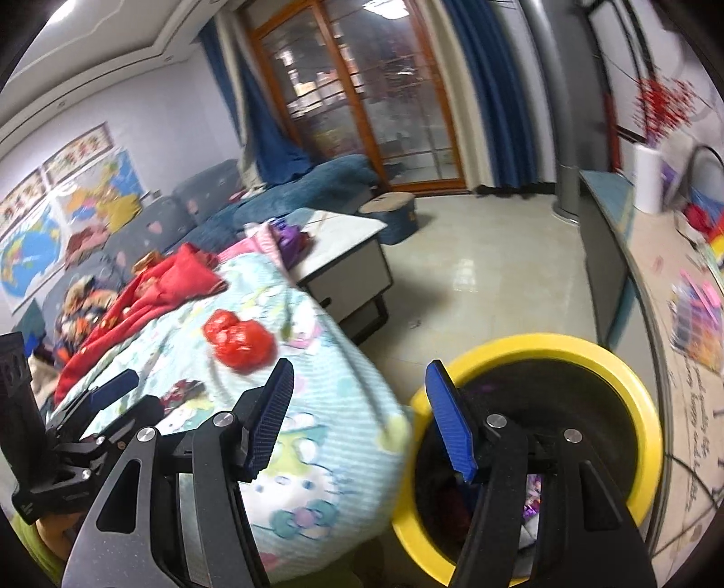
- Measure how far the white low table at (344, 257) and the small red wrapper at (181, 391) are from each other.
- Close to 65.1 cm.
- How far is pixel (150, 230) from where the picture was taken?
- About 203.0 cm from the camera.
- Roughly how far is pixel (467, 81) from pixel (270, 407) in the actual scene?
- I get 193.3 cm.
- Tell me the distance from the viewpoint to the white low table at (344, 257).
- Depth: 86.2 cm.
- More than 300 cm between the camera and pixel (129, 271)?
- no
